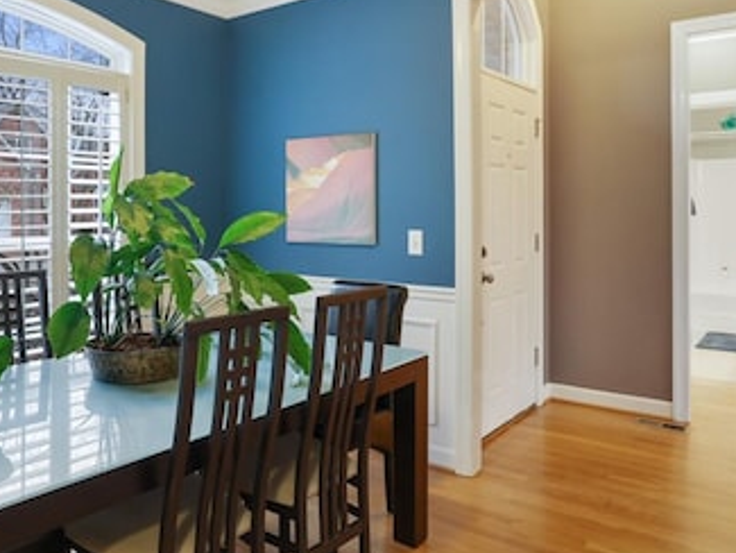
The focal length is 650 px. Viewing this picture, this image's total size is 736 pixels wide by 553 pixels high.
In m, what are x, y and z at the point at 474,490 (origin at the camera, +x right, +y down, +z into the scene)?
(0.49, 1.02, 3.32)

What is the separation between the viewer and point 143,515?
1.85 meters

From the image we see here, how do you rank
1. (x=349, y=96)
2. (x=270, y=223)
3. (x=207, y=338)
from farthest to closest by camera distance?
1. (x=349, y=96)
2. (x=270, y=223)
3. (x=207, y=338)

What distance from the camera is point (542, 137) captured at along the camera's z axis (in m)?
4.58

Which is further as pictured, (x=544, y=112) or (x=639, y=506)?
(x=544, y=112)

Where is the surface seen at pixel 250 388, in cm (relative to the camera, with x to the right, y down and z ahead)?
(-33, 30, 175)

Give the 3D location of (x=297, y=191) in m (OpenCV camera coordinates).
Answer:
(-0.46, -0.54, 4.02)

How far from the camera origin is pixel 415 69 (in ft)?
11.6

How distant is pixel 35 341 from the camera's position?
291 centimetres

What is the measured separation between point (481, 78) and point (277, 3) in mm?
1459

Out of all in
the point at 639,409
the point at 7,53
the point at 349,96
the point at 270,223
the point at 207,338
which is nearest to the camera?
the point at 207,338

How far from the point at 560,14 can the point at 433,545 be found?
3.61 meters

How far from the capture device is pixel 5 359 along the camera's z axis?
1.79m

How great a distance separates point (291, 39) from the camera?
3.96 metres

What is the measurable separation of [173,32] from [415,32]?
1.55 metres

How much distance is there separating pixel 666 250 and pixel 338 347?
9.92 ft

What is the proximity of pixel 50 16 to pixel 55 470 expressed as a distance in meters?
2.73

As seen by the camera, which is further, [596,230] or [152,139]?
[596,230]

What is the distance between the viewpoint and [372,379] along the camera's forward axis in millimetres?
2325

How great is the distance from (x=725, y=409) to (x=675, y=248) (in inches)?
48.1

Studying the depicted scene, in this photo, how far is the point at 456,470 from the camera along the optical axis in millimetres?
3518

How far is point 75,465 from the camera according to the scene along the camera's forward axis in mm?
1523

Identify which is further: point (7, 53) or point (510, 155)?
point (510, 155)
